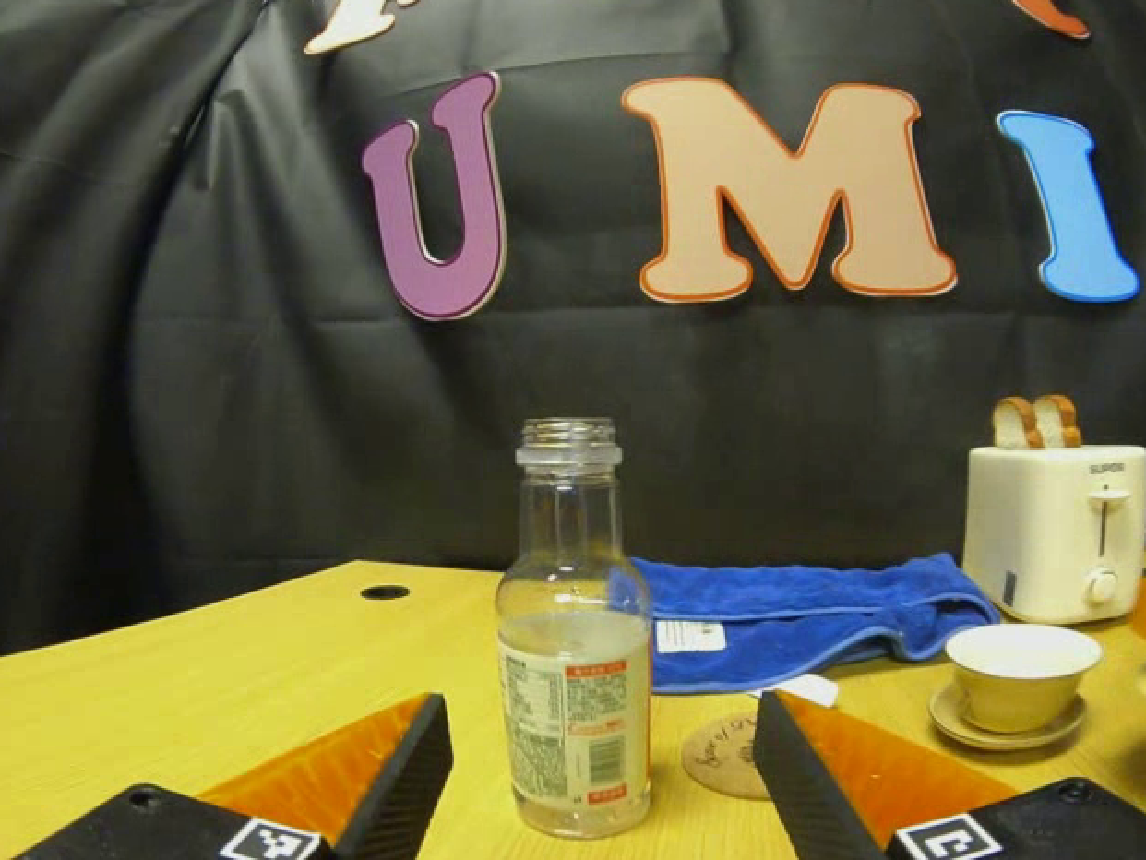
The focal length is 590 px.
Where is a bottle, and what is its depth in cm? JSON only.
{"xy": [573, 598], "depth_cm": 20.0}
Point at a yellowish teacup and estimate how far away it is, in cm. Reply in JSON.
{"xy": [1023, 663], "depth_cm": 22.8}
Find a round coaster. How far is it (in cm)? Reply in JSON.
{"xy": [720, 746], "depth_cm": 28.0}
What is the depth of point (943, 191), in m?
0.51
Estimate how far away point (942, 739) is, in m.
0.25
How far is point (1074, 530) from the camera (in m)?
0.35
